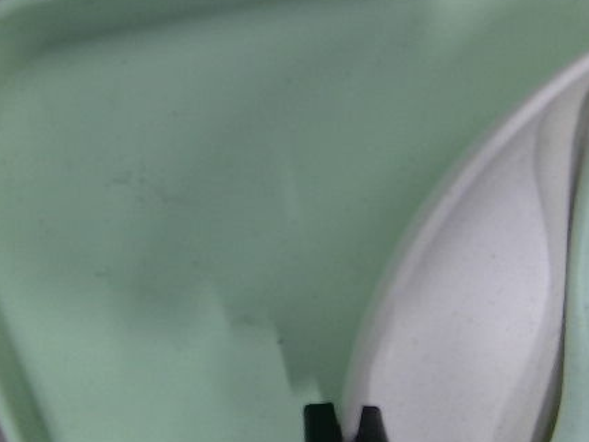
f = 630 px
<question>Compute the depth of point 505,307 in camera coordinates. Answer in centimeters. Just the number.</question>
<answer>17.3</answer>
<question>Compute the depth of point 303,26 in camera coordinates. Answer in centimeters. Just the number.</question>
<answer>14.5</answer>
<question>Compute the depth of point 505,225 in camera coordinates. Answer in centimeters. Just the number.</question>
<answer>16.6</answer>
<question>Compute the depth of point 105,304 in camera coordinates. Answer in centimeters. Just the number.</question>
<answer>14.3</answer>
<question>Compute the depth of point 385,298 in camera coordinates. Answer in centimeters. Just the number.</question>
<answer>15.9</answer>
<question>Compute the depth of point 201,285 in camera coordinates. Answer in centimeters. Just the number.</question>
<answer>15.0</answer>
